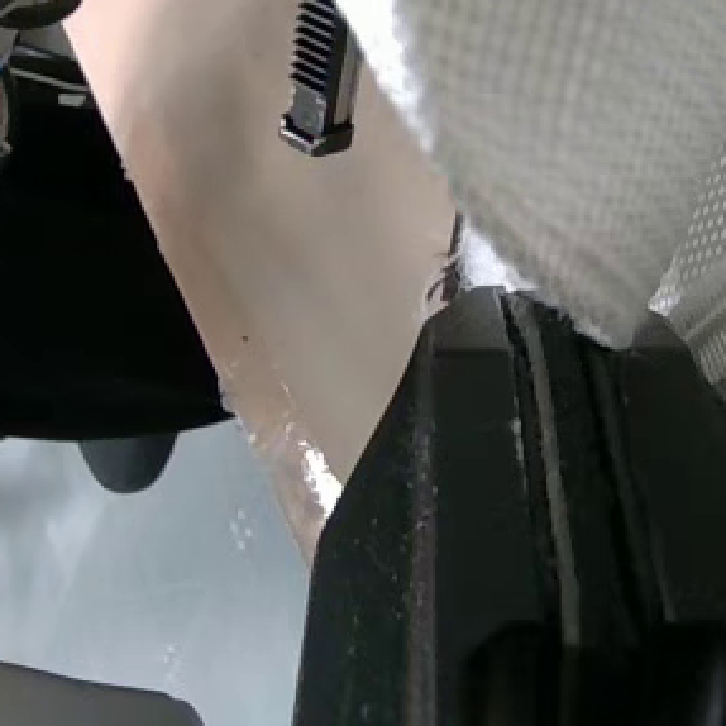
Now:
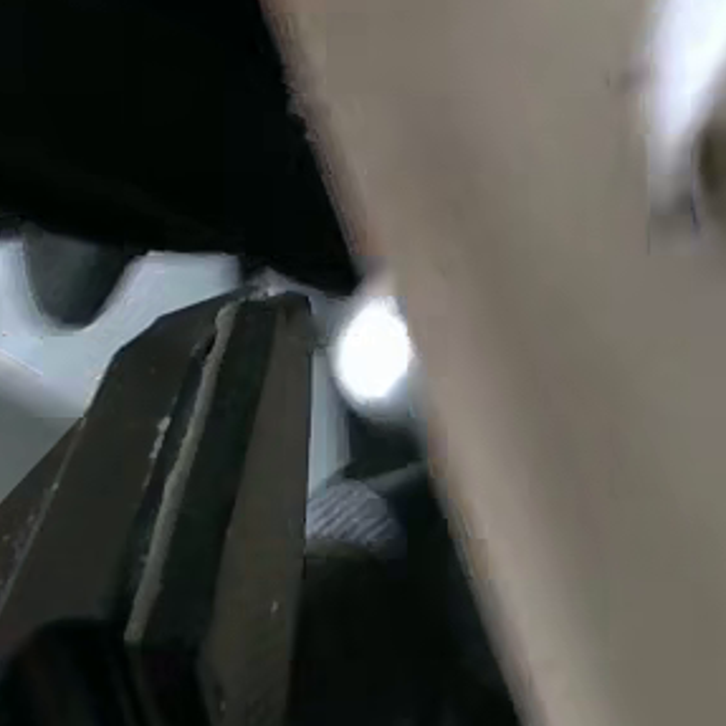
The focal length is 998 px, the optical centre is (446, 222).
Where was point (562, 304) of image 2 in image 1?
hidden
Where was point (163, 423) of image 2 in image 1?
on the gripper
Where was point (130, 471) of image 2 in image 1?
on the gripper
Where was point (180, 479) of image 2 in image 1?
on the gripper
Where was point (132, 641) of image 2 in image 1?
on the gripper
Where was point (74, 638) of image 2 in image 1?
on the gripper
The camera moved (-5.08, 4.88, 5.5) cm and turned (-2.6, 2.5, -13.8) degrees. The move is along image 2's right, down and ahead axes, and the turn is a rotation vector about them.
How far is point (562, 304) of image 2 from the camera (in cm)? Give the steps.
Same point in image 1: hidden, so can't triangulate
Depth ~ 17.7 cm
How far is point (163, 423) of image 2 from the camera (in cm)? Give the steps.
Same point in image 1: it moves with the camera, so can't triangulate
Depth ~ 6.9 cm
